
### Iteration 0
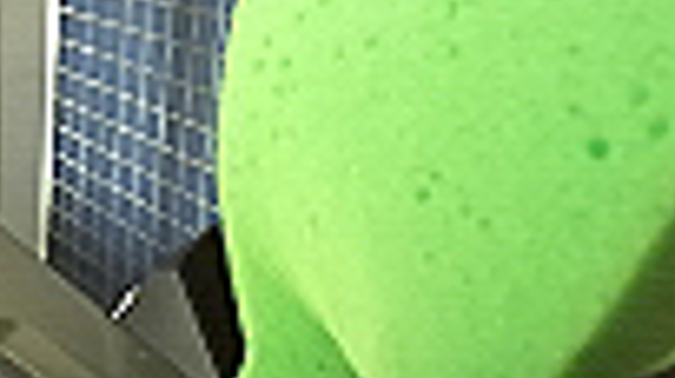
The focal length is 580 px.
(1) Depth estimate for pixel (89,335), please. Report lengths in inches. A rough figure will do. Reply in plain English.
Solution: Depth: 9 inches.

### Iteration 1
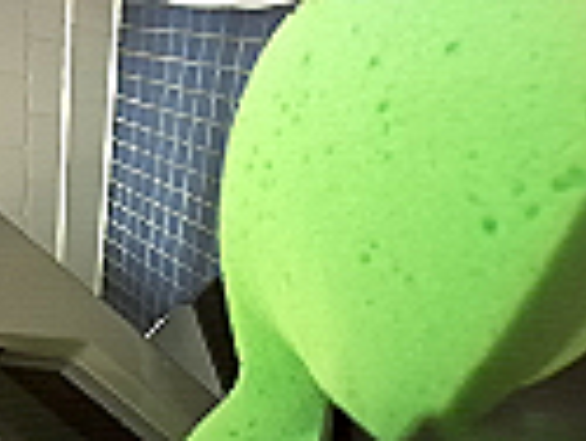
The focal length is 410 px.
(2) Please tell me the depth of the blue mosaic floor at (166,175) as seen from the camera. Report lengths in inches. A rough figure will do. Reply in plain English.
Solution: Estimated at 36 inches.
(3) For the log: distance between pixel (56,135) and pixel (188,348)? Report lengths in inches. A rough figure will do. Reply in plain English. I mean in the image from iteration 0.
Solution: The distance is about 30 inches.
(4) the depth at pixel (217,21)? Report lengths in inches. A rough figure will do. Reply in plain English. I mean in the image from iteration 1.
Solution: Maybe 29 inches.
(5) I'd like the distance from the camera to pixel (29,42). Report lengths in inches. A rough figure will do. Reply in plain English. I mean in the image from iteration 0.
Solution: About 39 inches from the camera.
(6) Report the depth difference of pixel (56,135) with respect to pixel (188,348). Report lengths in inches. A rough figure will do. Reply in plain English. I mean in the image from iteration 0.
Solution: It's 24 inches farther away.
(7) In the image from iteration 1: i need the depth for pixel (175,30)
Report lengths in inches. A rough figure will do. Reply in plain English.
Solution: It's roughly 32 inches from the lens.
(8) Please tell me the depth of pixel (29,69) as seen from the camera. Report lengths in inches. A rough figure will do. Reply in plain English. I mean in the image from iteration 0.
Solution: The camera is 39 inches from pixel (29,69).
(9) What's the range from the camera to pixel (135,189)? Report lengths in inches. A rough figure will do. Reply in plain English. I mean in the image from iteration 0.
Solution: 36 inches, roughly.
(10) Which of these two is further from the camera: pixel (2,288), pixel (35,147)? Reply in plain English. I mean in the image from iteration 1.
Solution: Pixel (35,147) lies farther out.
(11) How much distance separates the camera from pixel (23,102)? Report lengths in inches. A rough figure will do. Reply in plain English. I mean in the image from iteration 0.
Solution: The depth is 40 inches.
